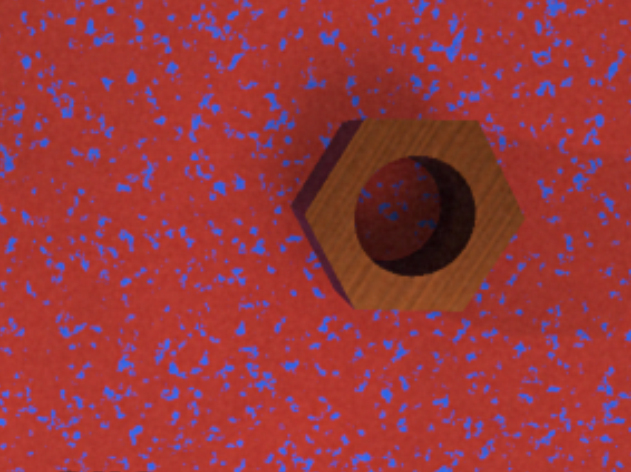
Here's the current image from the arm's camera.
What depth does the camera see the nut at column 458, row 230 at, in cm? Answer: 16.2 centimeters
Estimate the camera's range to the spot at pixel column 277, row 250. In cm, please. Answer: 16.9 centimeters
Between the nut at column 458, row 230 and the spot at pixel column 386, row 341, how far is it, in cm? Answer: 3.2 centimeters
What's the camera's distance to the spot at pixel column 257, row 174, in cm? Answer: 16.5 centimeters
If you stretched a string from the spot at pixel column 571, row 332 straight to the spot at pixel column 462, row 435, how long would it be, in cm? Answer: 3.5 centimeters
Check which of the spot at pixel column 462, row 435 and the spot at pixel column 163, row 14 is farther from the camera. Answer: the spot at pixel column 462, row 435
